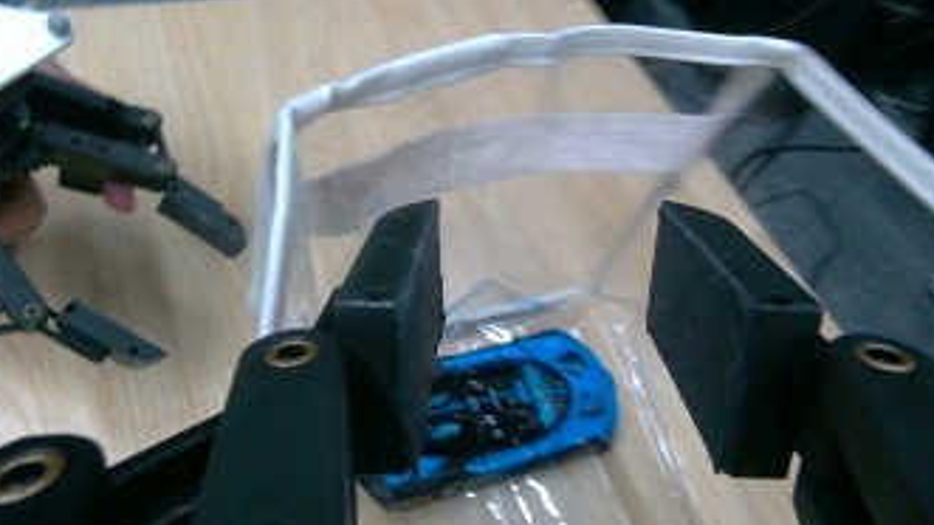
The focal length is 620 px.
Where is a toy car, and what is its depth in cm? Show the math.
Position in the image: (523, 399)
Edge pixels: (463, 353), (500, 477)
Apparent size = sqrt((500 - 463)^2 + (477 - 353)^2) = 129 px
Physical size ≈ 6.3 cm
Depth = focal length * physical size / apparent size = 620 * 6.3 / 129 = 30.3 cm
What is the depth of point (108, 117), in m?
0.25
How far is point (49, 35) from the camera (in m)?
0.20
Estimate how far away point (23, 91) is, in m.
0.23
